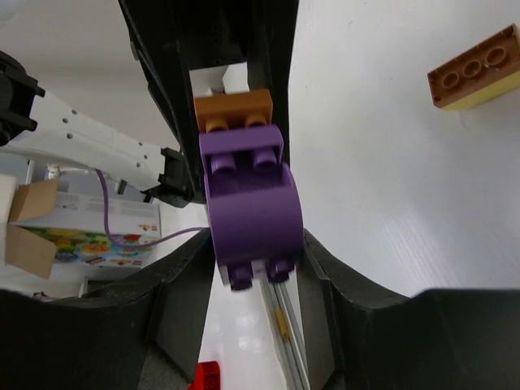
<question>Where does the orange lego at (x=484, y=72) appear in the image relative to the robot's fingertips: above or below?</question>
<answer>The orange lego at (x=484, y=72) appears above the robot's fingertips in the image.</answer>
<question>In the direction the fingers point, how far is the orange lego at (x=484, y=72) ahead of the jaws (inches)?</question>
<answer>That'd be 5.4 in.</answer>
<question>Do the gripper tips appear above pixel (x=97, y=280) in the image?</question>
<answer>Yes.</answer>
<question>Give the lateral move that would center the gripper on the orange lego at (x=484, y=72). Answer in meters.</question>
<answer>It's 0.165 m right.</answer>
